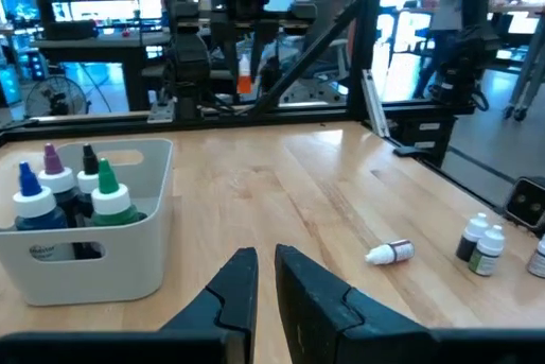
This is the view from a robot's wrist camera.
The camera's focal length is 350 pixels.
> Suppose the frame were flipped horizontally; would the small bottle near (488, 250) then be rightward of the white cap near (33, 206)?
no
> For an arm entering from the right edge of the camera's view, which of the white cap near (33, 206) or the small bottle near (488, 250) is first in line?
the small bottle
